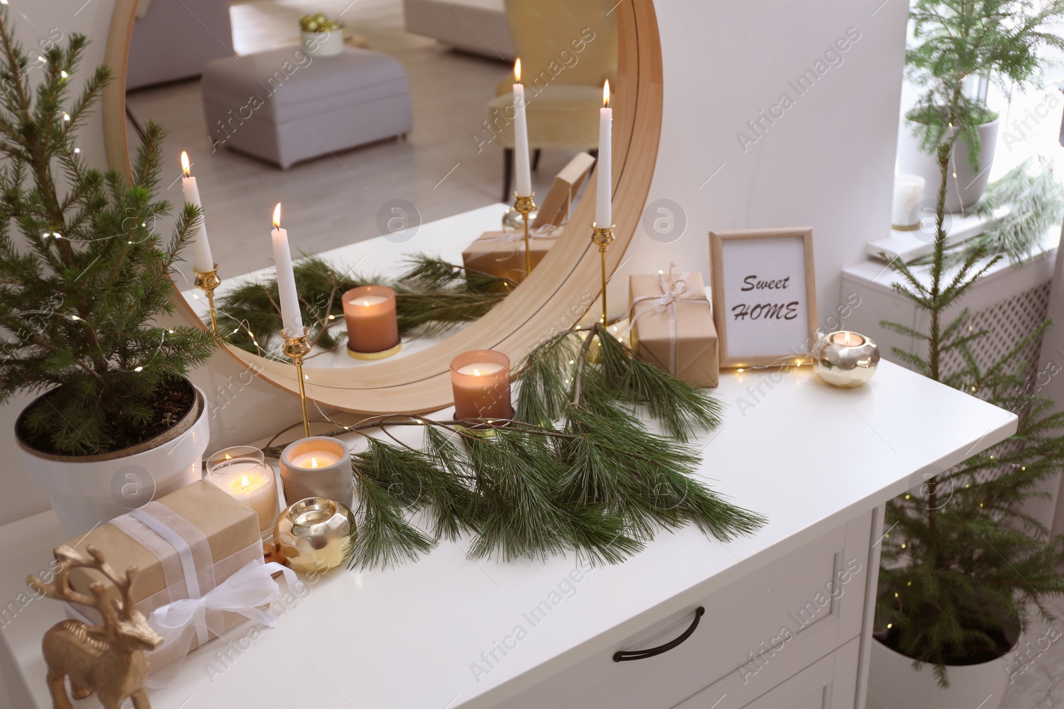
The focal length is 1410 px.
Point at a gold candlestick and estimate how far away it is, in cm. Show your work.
Pixel: (297, 359)
Edge pixels: (287, 331), (308, 437)
Size in the image = √((308 − 287)² + (437 − 331)²) = 108 px
Real size ≈ 12.7 cm
Distance = focal length × real size / size in the image = 1410 × 12.7 / 108 = 165.8 cm
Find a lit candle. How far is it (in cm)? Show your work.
Pixel: (604, 164)
Edge pixels: (604, 228), (608, 80)
Size in the image = √((608 − 604)² + (228 − 80)²) = 148 px
Real size ≈ 19.8 cm
Distance = focal length × real size / size in the image = 1410 × 19.8 / 148 = 188.6 cm
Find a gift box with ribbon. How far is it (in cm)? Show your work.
Pixel: (186, 570)
Edge pixels: (69, 574), (290, 570)
Size in the image = √((290 − 69)² + (574 − 570)²) = 221 px
Real size ≈ 23.5 cm
Distance = focal length × real size / size in the image = 1410 × 23.5 / 221 = 149.9 cm
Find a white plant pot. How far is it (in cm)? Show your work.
Pixel: (122, 473)
Edge pixels: (49, 499), (209, 439)
Size in the image = √((209 − 49)² + (499 − 439)²) = 171 px
Real size ≈ 18.6 cm
Distance = focal length × real size / size in the image = 1410 × 18.6 / 171 = 153.4 cm
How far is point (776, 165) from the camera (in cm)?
225.7
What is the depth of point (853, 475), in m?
1.77
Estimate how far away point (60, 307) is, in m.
1.45
